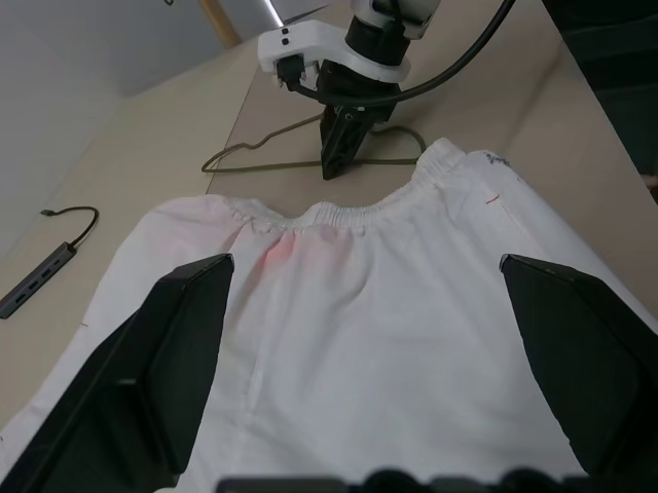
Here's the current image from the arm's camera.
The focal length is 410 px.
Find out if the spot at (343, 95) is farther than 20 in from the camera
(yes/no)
no
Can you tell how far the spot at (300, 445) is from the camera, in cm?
21.3 cm
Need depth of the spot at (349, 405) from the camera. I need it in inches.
8.7 in
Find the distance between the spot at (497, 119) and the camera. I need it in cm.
32.2 cm
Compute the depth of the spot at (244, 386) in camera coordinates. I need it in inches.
9.7 in
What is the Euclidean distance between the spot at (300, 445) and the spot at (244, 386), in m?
0.054 m
